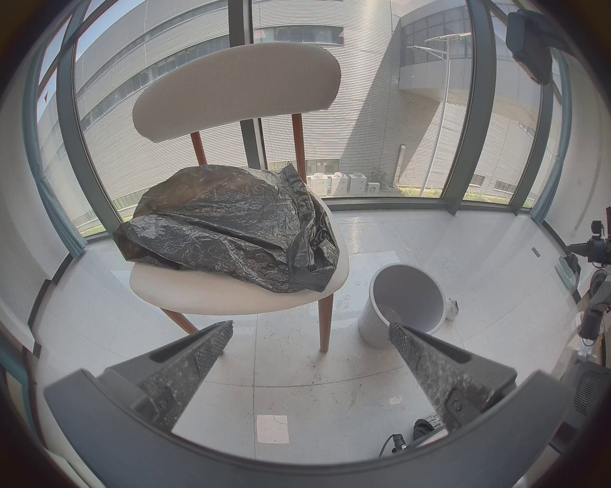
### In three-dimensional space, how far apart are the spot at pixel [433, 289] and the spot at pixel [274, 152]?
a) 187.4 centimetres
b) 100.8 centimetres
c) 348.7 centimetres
b)

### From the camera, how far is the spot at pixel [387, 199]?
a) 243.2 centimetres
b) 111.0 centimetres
b)

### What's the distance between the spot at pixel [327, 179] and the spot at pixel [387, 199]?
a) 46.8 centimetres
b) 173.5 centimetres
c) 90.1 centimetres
a)

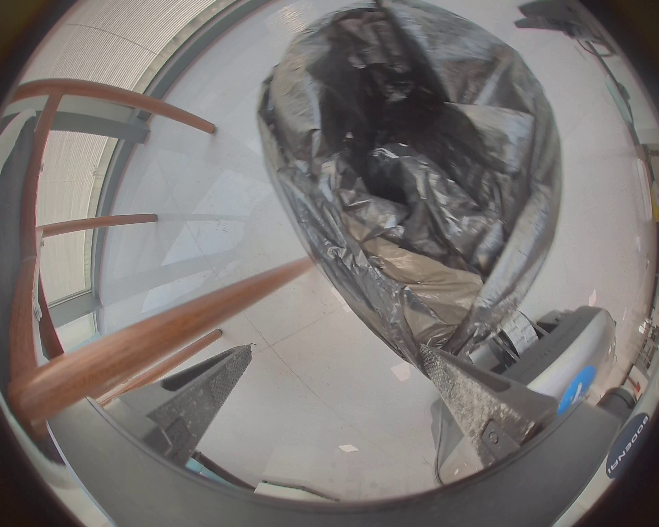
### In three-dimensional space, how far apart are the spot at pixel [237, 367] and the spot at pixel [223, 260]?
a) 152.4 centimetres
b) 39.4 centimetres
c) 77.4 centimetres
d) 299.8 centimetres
b)

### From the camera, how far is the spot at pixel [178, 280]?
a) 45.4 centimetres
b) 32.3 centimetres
a)

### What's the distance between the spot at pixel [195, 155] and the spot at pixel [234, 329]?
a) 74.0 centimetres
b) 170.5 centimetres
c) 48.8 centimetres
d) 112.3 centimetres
c)

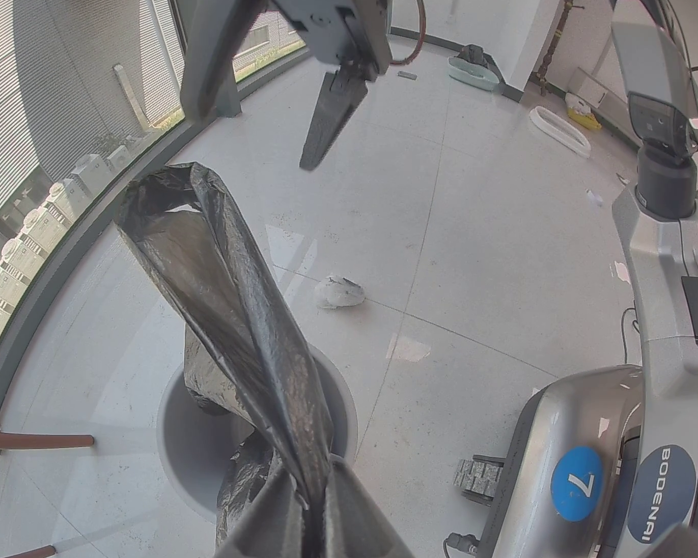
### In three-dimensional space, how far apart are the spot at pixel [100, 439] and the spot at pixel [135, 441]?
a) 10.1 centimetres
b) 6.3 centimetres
a)

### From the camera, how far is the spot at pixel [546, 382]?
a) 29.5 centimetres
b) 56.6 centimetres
b)

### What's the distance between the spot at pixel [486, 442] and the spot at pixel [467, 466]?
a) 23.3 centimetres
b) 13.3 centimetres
b)

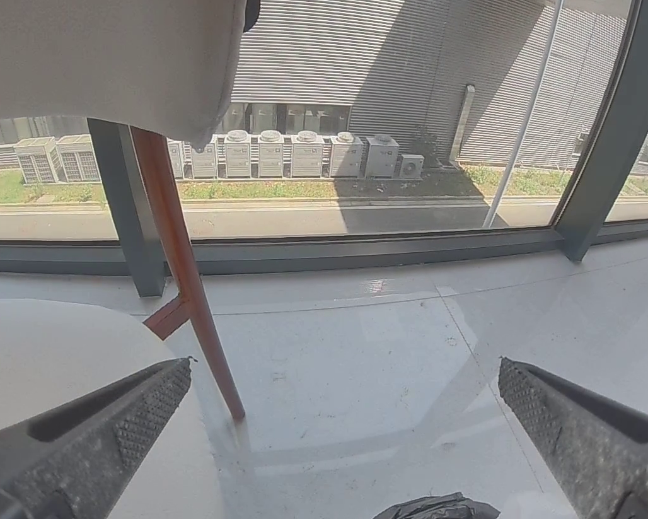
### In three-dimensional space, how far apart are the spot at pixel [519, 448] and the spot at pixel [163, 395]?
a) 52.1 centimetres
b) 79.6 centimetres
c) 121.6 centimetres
b)

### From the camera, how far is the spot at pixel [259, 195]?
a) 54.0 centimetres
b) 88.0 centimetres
b)

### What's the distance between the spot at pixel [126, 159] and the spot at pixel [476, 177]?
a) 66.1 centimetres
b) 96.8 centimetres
b)

